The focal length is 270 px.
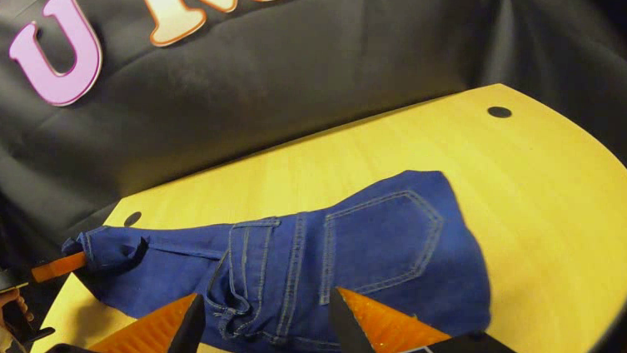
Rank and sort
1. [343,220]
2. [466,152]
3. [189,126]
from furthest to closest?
[189,126] → [466,152] → [343,220]

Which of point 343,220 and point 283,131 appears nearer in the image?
point 343,220

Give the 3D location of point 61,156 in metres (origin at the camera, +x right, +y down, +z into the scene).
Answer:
(-0.657, -0.070, 0.476)

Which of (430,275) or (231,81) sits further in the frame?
(231,81)

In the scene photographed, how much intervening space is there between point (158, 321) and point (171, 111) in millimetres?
544

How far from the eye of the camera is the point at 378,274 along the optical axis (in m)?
0.219

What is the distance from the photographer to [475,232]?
0.287 m

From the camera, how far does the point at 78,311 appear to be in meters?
0.299

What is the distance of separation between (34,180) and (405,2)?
3.747 feet

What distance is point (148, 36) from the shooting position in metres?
0.418

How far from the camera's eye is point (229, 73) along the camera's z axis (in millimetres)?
505

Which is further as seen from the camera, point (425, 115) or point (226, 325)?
point (425, 115)

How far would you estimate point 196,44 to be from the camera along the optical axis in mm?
457

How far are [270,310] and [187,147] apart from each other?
48.9 centimetres

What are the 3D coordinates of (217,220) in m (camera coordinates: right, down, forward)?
(-0.169, 0.089, 0.453)

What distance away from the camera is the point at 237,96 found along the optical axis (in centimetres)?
53.6

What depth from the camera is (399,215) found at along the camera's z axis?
26.5 cm

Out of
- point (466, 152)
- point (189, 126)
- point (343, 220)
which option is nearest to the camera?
point (343, 220)

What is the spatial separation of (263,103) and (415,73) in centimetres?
37.5

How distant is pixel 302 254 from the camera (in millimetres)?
260

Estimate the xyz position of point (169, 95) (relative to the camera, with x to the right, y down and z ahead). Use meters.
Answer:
(-0.303, -0.205, 0.498)

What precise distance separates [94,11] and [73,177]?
0.513 meters

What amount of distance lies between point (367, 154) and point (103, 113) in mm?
594
